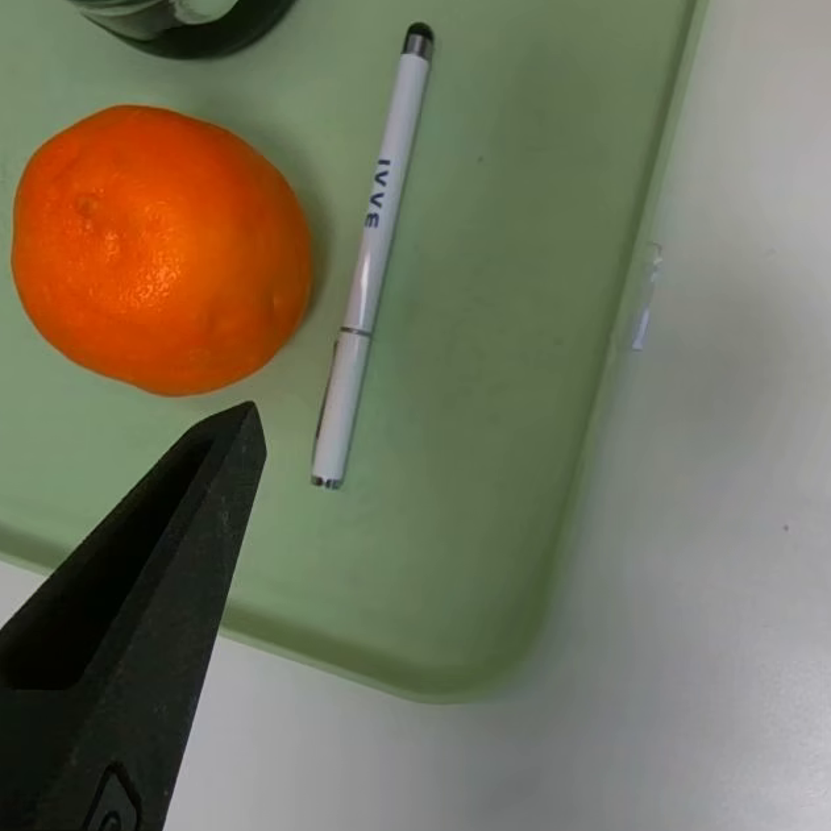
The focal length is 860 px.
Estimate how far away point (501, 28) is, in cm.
25.1
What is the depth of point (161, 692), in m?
0.085
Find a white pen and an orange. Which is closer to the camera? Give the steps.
White pen: at (332, 439), depth ≈ 25.4 cm
Orange: at (163, 241), depth ≈ 19.7 cm
Comparison: 19.7 < 25.4
Closer: orange
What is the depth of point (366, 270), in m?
0.251
